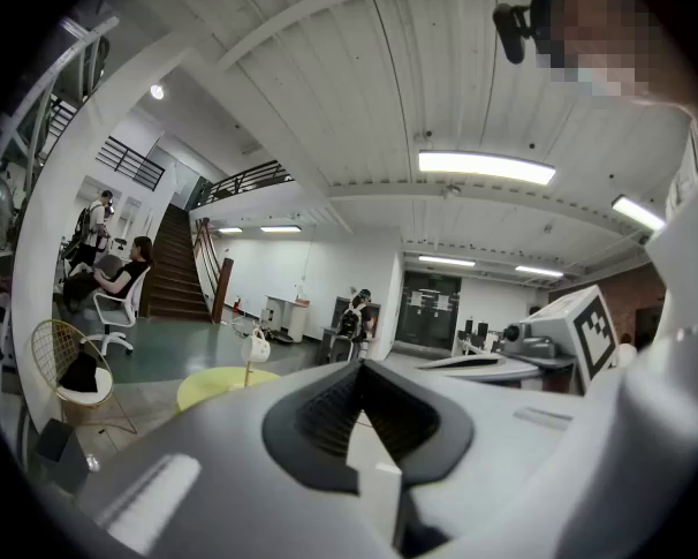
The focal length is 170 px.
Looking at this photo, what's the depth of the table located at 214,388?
Roughly 0.60 metres

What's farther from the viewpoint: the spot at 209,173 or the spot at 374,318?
The spot at 209,173

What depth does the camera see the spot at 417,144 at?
Roughly 1.40 metres

